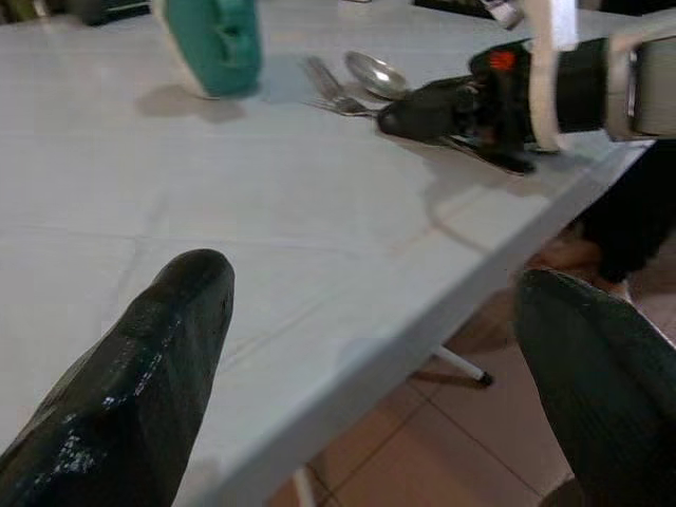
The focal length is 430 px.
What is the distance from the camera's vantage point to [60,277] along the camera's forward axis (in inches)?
7.87

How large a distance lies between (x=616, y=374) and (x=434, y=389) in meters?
0.938

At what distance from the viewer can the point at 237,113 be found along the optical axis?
33.5 cm

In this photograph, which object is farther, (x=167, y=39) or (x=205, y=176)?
(x=167, y=39)

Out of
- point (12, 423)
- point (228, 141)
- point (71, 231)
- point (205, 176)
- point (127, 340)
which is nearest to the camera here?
point (127, 340)

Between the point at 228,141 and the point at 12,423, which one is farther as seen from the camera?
the point at 228,141

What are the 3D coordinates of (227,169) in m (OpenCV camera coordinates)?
(-0.072, -0.052, 0.270)

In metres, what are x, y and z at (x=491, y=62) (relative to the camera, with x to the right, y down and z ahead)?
(0.084, -0.105, 0.238)

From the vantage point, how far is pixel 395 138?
29.5cm

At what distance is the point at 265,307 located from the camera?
0.182 meters

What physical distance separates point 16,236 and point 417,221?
21.3cm

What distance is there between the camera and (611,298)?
7.8 centimetres

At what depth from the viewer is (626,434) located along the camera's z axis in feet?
0.204

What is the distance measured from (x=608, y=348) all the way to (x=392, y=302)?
4.70 inches

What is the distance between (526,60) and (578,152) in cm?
8.0

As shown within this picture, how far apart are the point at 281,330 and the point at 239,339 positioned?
17 millimetres

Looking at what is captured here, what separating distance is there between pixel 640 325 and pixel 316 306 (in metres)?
0.128

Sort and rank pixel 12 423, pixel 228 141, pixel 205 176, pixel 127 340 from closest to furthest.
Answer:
pixel 127 340 → pixel 12 423 → pixel 205 176 → pixel 228 141

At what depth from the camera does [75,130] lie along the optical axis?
0.327 metres

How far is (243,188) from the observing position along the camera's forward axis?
253 mm

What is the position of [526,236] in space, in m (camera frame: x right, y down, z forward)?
(0.100, -0.008, 0.232)

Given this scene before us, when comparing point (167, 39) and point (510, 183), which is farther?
point (167, 39)

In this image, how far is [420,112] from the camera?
269 mm
